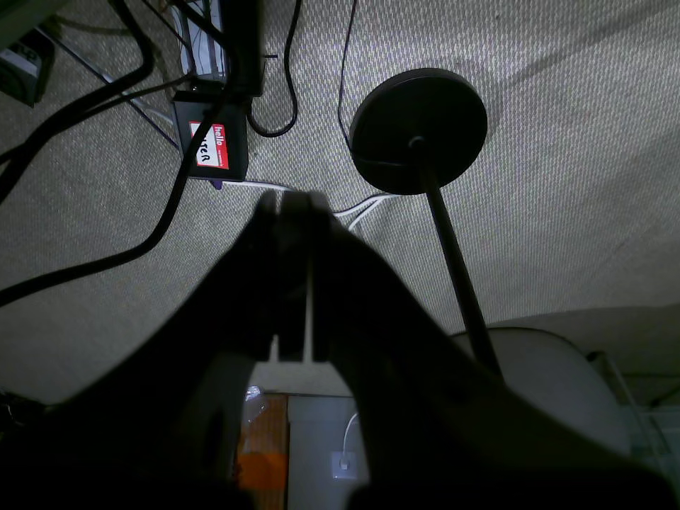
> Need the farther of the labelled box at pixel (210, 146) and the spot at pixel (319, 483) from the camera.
The spot at pixel (319, 483)
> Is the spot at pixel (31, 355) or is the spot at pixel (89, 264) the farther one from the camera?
The spot at pixel (31, 355)
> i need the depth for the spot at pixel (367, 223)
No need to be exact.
81cm
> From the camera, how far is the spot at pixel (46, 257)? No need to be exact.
86cm
